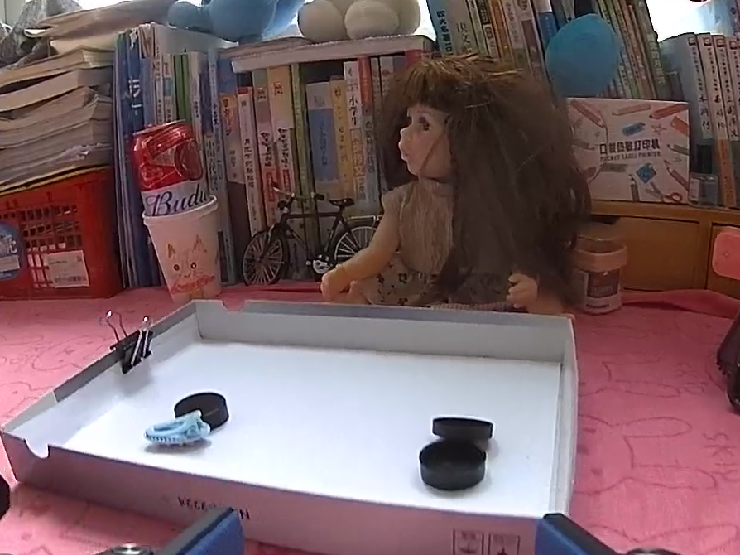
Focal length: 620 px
> If I'm looking through this camera, how far away is the doll at 482,218? A rough figure will do. Write numbers in words.
forty-six centimetres
> Depth comparison between the hollow black round cap at 450,465 and the shallow white cardboard tray at 335,393: which is farther?
the shallow white cardboard tray
> How far apart are the hollow black round cap at 450,465 and the shallow white cardboard tray at 335,393 in real space, point to point? A rough figure will do. Write numbers in words.
twelve centimetres
> What's the hollow black round cap at 450,465's width? A rough figure will do. Write numbers in words.
three centimetres
